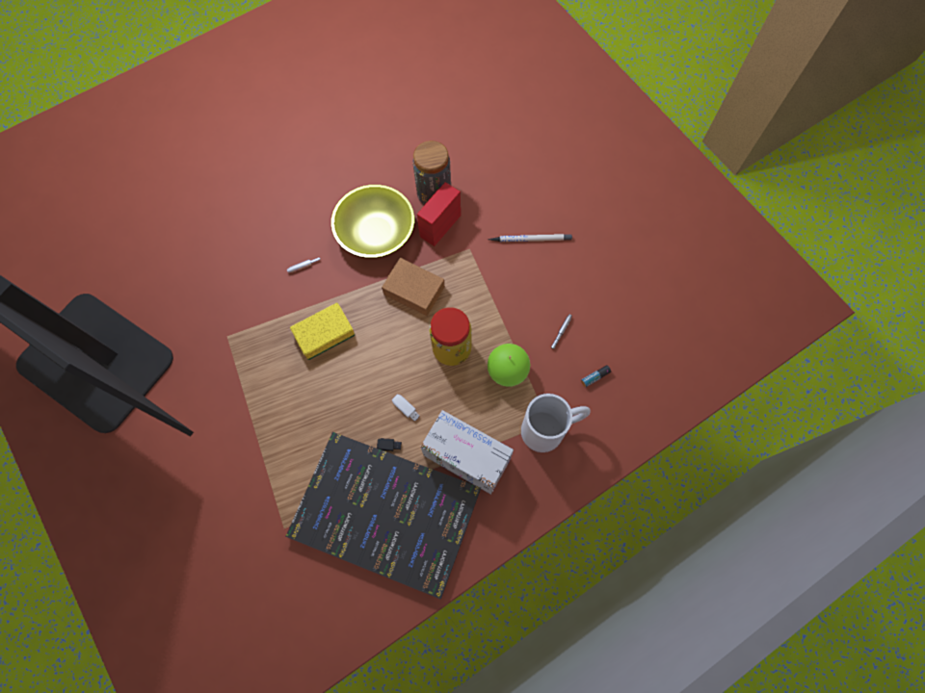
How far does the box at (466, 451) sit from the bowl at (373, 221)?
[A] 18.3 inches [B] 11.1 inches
[A] 18.3 inches
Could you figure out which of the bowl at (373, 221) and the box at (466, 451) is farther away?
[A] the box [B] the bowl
[B] the bowl
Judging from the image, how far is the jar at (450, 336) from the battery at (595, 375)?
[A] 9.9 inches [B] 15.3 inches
[A] 9.9 inches
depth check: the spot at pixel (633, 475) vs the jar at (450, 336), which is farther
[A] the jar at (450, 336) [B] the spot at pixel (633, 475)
[B] the spot at pixel (633, 475)
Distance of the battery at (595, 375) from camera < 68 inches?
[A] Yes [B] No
[A] Yes
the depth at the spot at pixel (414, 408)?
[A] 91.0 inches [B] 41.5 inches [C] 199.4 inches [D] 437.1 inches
[B] 41.5 inches
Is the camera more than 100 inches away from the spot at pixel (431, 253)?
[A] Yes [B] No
[B] No
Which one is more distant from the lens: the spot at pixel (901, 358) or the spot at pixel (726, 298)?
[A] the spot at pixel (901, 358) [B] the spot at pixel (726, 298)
[A] the spot at pixel (901, 358)
